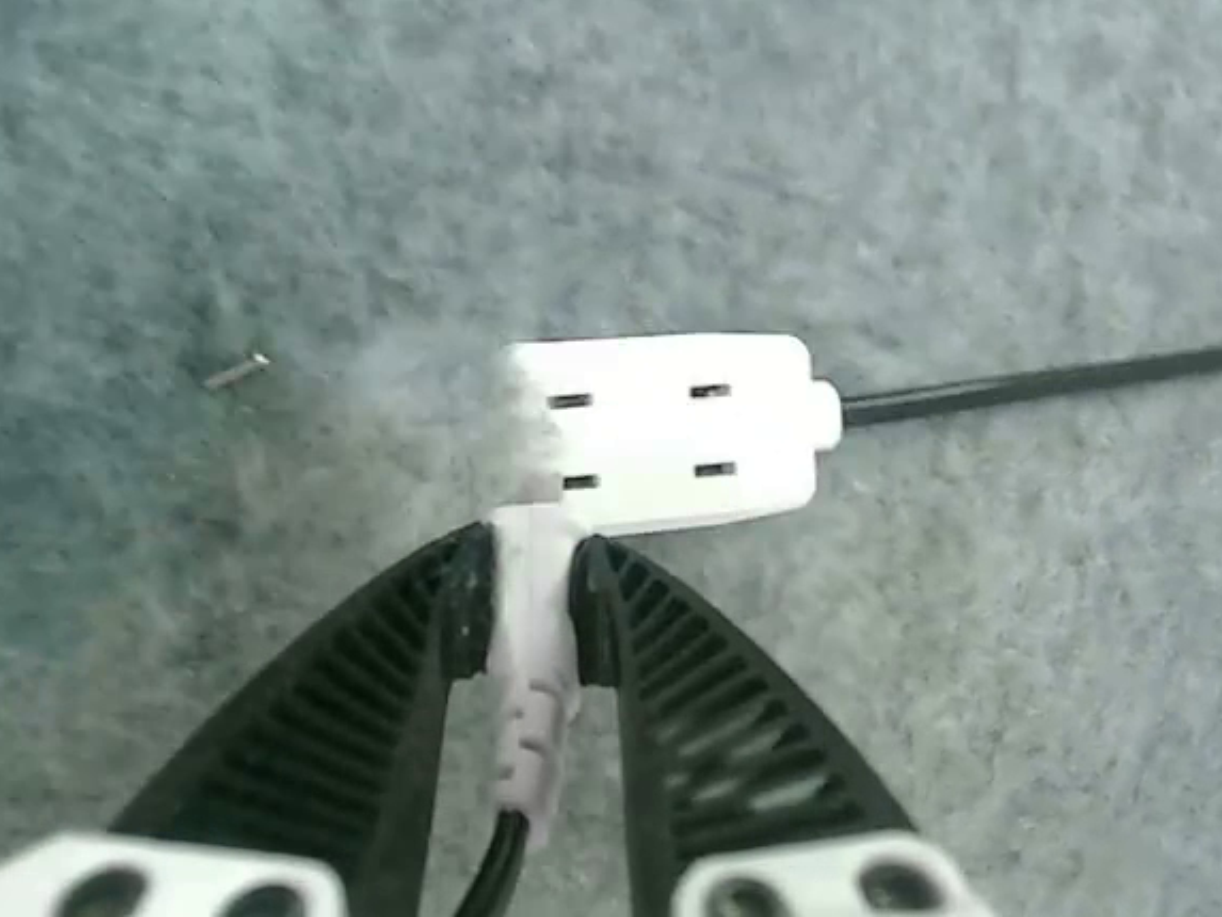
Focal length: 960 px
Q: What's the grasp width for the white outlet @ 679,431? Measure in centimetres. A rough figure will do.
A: 3 centimetres wide.
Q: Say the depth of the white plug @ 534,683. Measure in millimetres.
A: Estimated at 123 millimetres.
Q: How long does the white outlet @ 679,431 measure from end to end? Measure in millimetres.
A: I make the white outlet @ 679,431 about 49 millimetres.
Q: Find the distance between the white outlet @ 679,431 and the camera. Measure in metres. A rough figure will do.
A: I'd estimate 0.15 metres.
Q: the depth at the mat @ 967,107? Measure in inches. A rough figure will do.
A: It's roughly 7 inches from the lens.
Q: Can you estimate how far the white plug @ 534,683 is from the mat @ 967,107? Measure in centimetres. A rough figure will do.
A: roughly 13 centimetres
